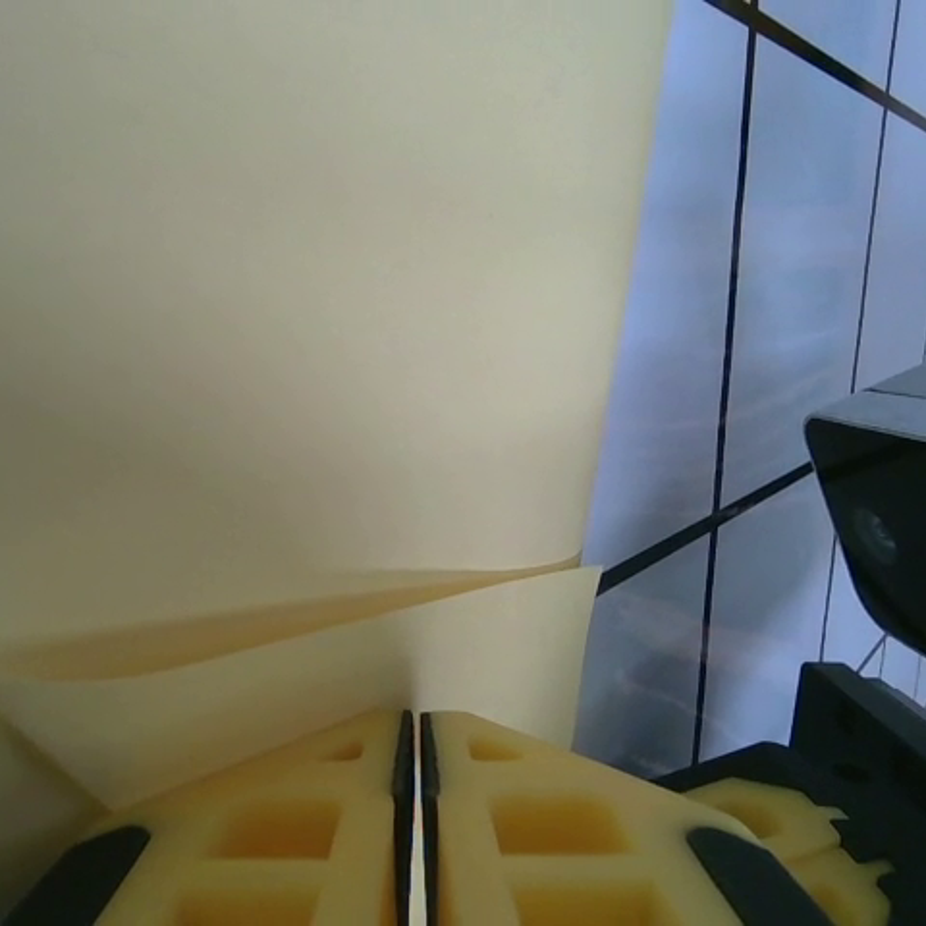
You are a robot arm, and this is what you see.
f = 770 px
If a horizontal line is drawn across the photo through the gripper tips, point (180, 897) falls below it.
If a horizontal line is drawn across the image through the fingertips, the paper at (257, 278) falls above it.
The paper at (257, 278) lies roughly 2 in from the fingertips.
